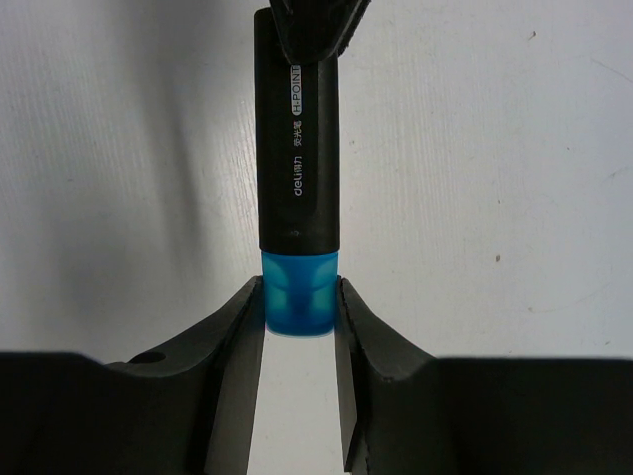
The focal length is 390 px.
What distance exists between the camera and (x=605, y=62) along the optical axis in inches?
15.05

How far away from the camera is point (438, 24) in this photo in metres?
0.33

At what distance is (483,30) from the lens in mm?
338

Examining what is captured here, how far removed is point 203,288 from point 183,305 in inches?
0.77

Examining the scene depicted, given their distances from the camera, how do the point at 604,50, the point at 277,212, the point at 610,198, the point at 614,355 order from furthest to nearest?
the point at 614,355, the point at 610,198, the point at 604,50, the point at 277,212

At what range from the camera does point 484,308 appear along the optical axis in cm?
38.6

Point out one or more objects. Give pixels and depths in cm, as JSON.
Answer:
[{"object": "blue cap", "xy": [297, 292], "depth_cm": 13.2}]

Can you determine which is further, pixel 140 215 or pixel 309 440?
pixel 309 440

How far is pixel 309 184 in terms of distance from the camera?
121 millimetres

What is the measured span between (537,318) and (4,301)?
0.47m

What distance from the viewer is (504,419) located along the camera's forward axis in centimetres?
3.1

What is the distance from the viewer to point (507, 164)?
0.37 metres

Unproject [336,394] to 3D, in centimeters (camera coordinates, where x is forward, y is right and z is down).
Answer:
(35.1, 1.8, 14.2)

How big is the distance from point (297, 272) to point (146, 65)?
0.22m

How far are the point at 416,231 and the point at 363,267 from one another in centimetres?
5.9

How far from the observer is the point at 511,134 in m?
0.36

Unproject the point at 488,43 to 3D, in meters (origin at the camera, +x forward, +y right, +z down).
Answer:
(0.341, 0.150, -0.170)

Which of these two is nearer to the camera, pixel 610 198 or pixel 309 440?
pixel 309 440
